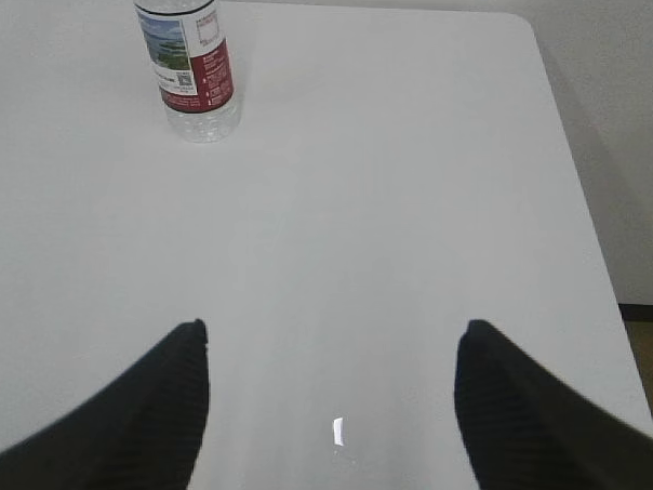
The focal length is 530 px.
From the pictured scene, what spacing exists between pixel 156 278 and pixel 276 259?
8.8cm

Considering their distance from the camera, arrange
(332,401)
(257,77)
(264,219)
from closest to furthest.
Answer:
(332,401) < (264,219) < (257,77)

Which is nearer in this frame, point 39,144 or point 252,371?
point 252,371

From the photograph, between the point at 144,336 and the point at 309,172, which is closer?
the point at 144,336

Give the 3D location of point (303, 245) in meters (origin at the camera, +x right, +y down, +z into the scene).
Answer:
(-0.018, 0.000, 0.411)

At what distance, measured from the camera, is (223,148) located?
0.475m

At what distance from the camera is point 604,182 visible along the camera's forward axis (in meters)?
0.815

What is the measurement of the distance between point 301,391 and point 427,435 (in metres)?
0.082

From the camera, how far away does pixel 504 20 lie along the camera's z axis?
59.8cm

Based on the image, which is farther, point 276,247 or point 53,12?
point 53,12

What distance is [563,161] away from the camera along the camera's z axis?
463 mm

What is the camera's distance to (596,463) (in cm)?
6.9

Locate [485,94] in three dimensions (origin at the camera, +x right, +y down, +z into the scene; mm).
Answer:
(158, -149, 520)

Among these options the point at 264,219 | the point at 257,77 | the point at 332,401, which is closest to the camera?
the point at 332,401

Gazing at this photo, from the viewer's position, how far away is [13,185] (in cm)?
44.7

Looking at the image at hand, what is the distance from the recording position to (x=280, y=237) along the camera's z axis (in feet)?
1.363

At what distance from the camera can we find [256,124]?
494 mm

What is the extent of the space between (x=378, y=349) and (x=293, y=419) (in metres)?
0.072

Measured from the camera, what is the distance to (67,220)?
0.425 metres

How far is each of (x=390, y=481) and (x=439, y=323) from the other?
4.30 inches

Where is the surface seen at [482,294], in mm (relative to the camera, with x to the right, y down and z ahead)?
(113, 36, 384)

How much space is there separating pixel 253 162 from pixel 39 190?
6.93 inches

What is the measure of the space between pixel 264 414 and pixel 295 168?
8.44 inches
